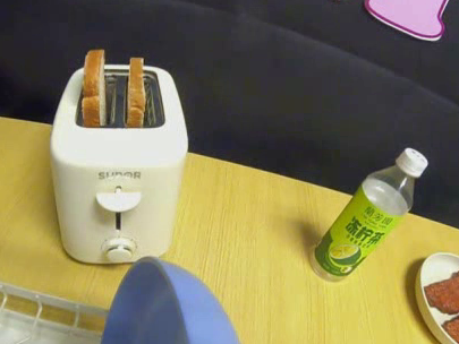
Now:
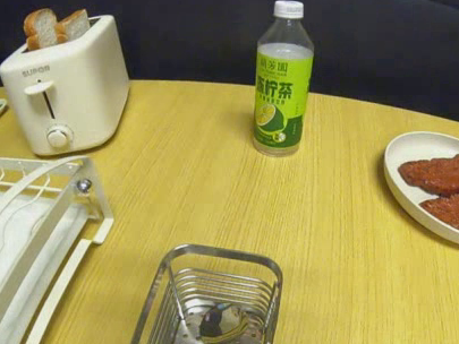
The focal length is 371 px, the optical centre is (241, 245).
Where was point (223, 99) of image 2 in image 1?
[265, 194]
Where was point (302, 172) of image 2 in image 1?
[355, 299]
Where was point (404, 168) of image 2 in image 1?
[428, 291]
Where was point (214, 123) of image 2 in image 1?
[267, 231]
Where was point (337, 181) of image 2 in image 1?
[383, 308]
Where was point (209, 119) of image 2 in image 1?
[259, 223]
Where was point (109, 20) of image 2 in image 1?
[168, 81]
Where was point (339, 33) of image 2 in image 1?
[373, 131]
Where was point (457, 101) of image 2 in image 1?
[441, 194]
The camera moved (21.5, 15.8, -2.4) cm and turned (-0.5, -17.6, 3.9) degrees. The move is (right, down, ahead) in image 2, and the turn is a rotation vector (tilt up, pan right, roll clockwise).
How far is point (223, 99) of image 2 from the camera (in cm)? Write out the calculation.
Match in image 1: (265, 194)
Lens distortion: too large to triangulate
Estimated depth ≈ 52.4 cm
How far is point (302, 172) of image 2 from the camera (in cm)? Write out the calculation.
Match in image 1: (355, 299)
Lens distortion: too large to triangulate
Estimated depth ≈ 41.3 cm
